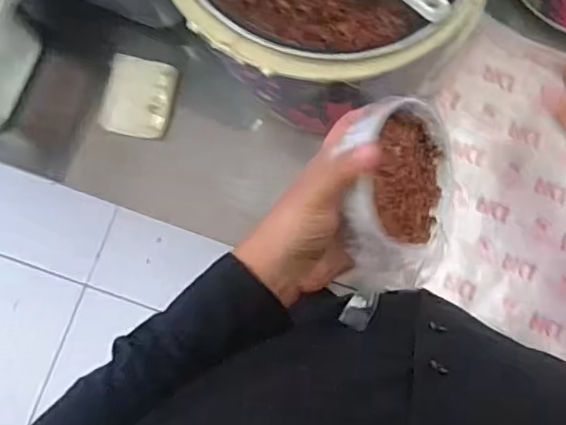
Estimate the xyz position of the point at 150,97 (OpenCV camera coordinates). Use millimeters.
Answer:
(-128, -116, 611)

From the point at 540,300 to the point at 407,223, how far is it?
24.7 centimetres

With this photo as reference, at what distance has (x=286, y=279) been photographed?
1.263ft

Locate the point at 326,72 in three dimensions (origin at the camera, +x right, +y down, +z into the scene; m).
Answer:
(0.032, -0.100, 0.410)

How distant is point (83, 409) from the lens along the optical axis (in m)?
0.376

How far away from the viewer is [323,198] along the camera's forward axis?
0.363 meters

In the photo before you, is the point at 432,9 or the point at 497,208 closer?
the point at 432,9

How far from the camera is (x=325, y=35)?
16.49 inches

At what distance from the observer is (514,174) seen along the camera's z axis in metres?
0.556

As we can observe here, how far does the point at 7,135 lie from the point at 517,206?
1.746 feet

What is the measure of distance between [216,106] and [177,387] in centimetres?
62.1

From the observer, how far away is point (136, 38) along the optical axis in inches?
27.27

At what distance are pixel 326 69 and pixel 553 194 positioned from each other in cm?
28.8

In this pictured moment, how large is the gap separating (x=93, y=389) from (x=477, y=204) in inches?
14.62

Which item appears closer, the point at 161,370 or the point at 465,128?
the point at 161,370

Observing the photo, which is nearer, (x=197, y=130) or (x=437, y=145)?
(x=437, y=145)

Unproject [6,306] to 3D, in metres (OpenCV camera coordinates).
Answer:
(-0.704, 0.244, 1.680)

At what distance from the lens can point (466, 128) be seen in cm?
56.1

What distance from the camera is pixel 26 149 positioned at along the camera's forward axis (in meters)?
0.683

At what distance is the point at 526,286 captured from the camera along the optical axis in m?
0.542

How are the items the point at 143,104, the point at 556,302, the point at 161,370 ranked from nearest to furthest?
the point at 161,370, the point at 556,302, the point at 143,104

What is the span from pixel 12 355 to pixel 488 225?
152.3 centimetres

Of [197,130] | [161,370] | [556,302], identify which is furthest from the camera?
[197,130]
